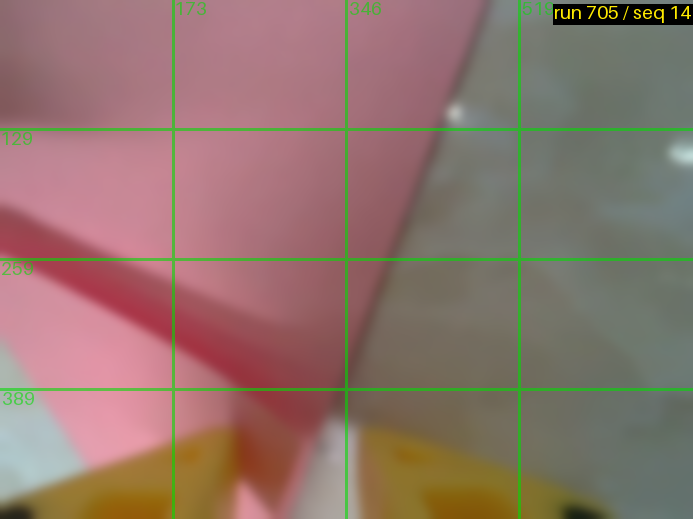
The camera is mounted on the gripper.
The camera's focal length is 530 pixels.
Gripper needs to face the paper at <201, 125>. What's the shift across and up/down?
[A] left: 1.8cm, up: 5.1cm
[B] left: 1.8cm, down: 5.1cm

[A]

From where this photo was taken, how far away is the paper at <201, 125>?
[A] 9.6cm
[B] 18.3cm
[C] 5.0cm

[A]

